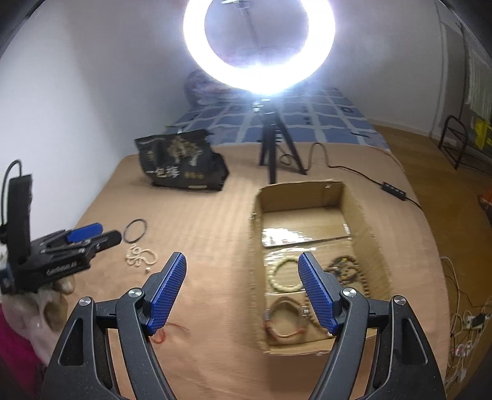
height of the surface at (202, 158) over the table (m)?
Its height is 0.085 metres.

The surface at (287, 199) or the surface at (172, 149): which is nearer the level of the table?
It's the surface at (287, 199).

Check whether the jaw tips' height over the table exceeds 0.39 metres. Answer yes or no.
no

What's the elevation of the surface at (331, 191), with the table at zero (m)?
It's 0.046 metres up.

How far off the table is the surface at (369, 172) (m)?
Its height is 0.000 metres.

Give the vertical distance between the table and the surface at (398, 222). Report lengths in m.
It's 0.000 metres up.

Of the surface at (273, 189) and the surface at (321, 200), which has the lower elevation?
It's the surface at (321, 200).

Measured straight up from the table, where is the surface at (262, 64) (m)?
Its height is 0.261 metres.

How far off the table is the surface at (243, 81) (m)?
It's 0.230 metres up.

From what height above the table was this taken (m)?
It's 0.280 metres up.

